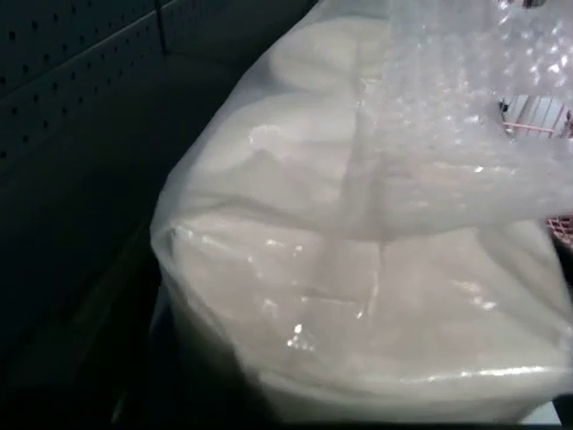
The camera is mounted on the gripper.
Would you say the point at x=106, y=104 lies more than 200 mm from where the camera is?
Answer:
Yes.
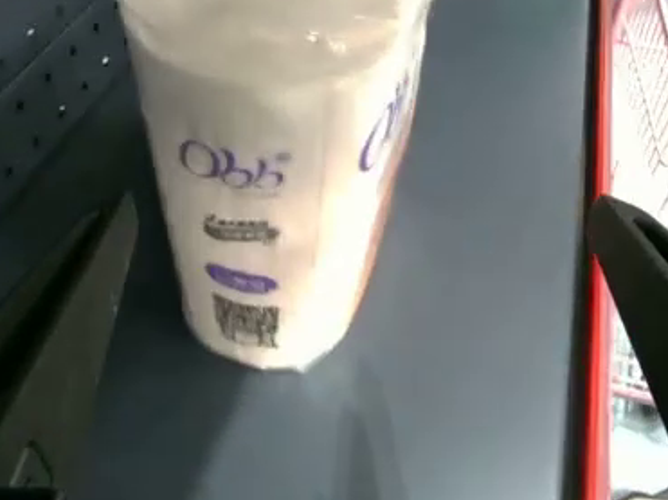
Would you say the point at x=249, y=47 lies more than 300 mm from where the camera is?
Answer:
No.
